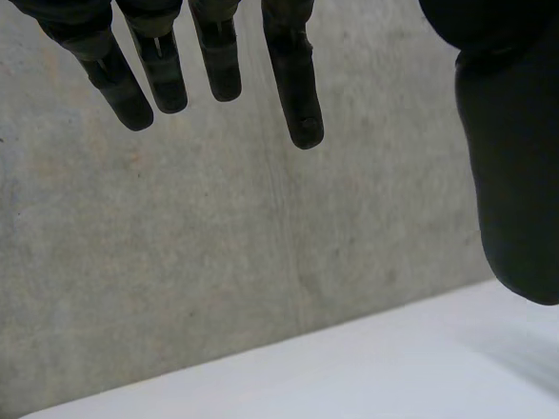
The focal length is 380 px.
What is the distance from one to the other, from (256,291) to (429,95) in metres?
0.539

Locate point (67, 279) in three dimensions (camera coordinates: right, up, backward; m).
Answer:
(-0.372, -0.123, -0.652)

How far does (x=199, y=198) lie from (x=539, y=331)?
648mm

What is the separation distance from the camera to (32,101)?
0.617 m

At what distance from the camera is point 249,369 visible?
0.662m

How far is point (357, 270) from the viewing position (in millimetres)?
775

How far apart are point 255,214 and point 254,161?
0.101 metres

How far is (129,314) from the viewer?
67.9cm

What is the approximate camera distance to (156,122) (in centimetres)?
66.3

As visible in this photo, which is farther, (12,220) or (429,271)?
(429,271)

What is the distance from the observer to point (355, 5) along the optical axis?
73.0 cm

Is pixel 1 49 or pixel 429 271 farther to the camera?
pixel 429 271

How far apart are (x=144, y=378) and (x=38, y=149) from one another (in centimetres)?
44.6

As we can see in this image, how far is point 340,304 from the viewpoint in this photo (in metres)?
0.771

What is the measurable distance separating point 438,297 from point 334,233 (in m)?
0.284

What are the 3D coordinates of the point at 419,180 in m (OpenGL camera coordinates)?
(0.298, 0.062, -0.792)

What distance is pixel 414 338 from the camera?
27.10 inches

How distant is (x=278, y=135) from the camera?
28.18 inches

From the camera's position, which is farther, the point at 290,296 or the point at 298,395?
the point at 290,296

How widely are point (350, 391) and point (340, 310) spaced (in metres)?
0.217

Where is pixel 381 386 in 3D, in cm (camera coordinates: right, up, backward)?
(15.9, -27.6, -57.2)
